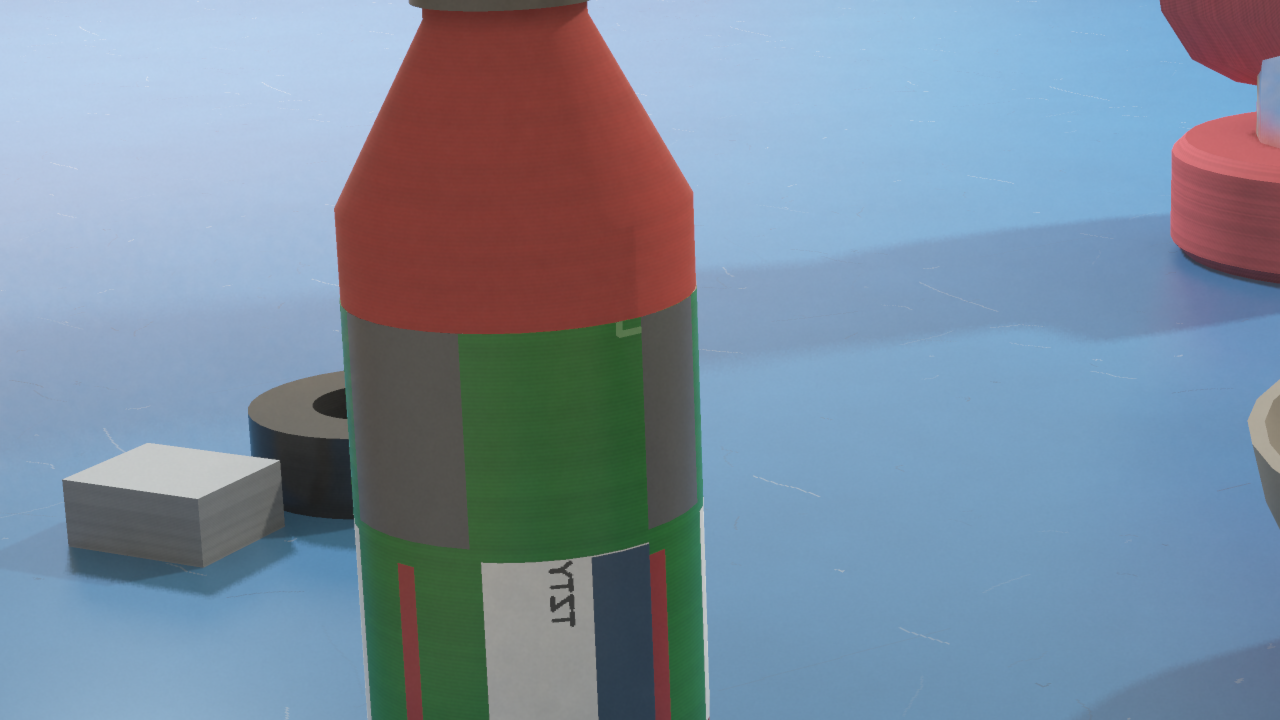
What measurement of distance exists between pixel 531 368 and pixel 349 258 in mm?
35

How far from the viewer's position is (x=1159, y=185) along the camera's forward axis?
3.060ft

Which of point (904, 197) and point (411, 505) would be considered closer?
point (411, 505)

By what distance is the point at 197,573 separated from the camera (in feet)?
1.872

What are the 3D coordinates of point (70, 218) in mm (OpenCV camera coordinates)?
(-202, -50, 945)

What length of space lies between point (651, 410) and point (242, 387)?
0.320m

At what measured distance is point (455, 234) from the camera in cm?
40.0

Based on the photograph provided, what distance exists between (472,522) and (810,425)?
0.853 feet

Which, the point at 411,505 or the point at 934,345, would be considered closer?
the point at 411,505

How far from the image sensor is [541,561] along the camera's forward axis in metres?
0.412

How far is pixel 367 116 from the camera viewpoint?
1.133 meters

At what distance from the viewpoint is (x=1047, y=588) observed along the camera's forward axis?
543mm

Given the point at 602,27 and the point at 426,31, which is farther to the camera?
the point at 602,27

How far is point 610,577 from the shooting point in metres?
0.416

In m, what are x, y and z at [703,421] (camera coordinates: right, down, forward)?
(0.016, 0.015, 0.669)

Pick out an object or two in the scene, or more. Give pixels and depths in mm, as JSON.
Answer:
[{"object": "block", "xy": [174, 504], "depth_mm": 573}]

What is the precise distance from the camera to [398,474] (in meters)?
0.416

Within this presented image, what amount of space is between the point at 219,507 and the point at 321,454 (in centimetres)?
3.2
